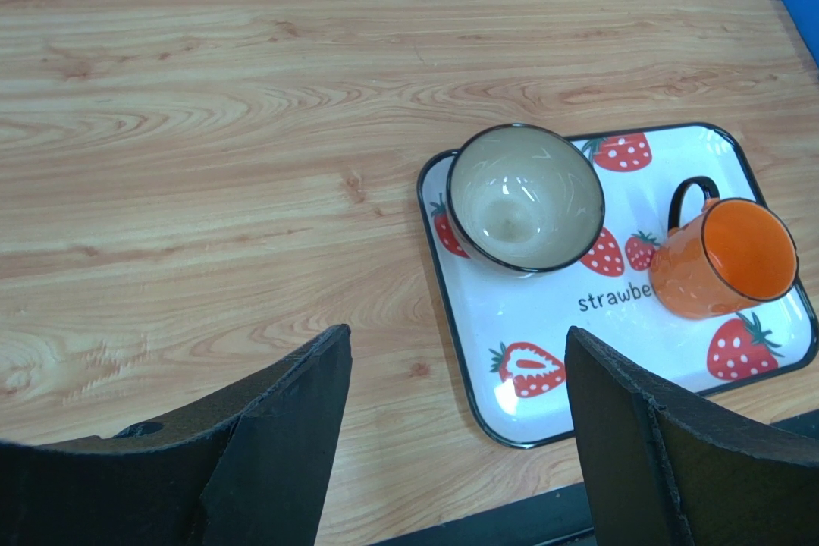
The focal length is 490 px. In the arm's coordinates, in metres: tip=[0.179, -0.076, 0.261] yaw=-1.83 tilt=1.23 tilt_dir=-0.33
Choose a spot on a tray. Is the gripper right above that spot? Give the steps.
Tray: pixel (472, 385)
Spot straight below the gripper: (398, 409)
Error right in the picture: about 0.057 m
Error up in the picture: about 0.019 m
Picture right, in the arm's axes = (cos(yaw), sin(yaw)) = (cos(-1.83), sin(-1.83)) = (-0.256, -0.967)
Picture up, in the arm's axes = (-sin(yaw), cos(yaw)) = (0.967, -0.256)
Move = error right * picture right + error up * picture up = 0.057 * (-0.256, -0.967) + 0.019 * (0.967, -0.256) = (0.004, -0.060) m
New position = tip + move = (0.179, -0.076) + (0.004, -0.060) = (0.183, -0.136) m
Length of the move = sqrt(0.004^2 + (-0.060)^2) = 0.060 m
Lined up (within 0.02 m)? 0.060 >= 0.02, so no
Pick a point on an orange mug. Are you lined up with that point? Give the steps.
Orange mug: pixel (732, 255)
Spot straight below the gripper: (398, 409)
Error right in the picture: about 0.292 m
Error up in the picture: about 0.140 m
Picture right, in the arm's axes = (cos(yaw), sin(yaw)) = (cos(-1.83), sin(-1.83)) = (-0.256, -0.967)
Picture up, in the arm's axes = (-sin(yaw), cos(yaw)) = (0.967, -0.256)
Move = error right * picture right + error up * picture up = 0.292 * (-0.256, -0.967) + 0.140 * (0.967, -0.256) = (0.061, -0.318) m
New position = tip + move = (0.179, -0.076) + (0.061, -0.318) = (0.240, -0.394) m
Length of the move = sqrt(0.061^2 + (-0.318)^2) = 0.324 m
Lined up (within 0.02 m)? 0.324 >= 0.02, so no
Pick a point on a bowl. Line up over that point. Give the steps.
Bowl: pixel (524, 199)
Spot straight below the gripper: (398, 409)
Error right in the picture: about 0.102 m
Error up in the picture: about 0.185 m
Picture right, in the arm's axes = (cos(yaw), sin(yaw)) = (cos(-1.83), sin(-1.83)) = (-0.256, -0.967)
Picture up, in the arm's axes = (-sin(yaw), cos(yaw)) = (0.967, -0.256)
Move = error right * picture right + error up * picture up = 0.102 * (-0.256, -0.967) + 0.185 * (0.967, -0.256) = (0.153, -0.146) m
New position = tip + move = (0.179, -0.076) + (0.153, -0.146) = (0.332, -0.222) m
Length of the move = sqrt(0.153^2 + (-0.146)^2) = 0.211 m
Lined up already (within 0.02 m)? 0.211 >= 0.02, so no
